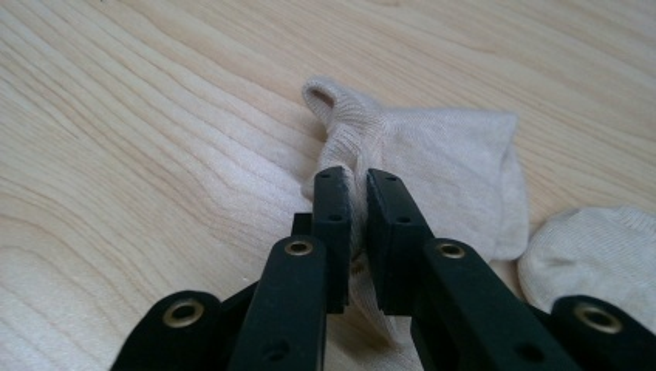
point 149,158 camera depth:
5.2 in
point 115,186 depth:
4.9 in
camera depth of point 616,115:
7.5 in
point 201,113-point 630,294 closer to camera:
point 630,294
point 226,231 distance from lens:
4.8 in
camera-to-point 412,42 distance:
7.6 in
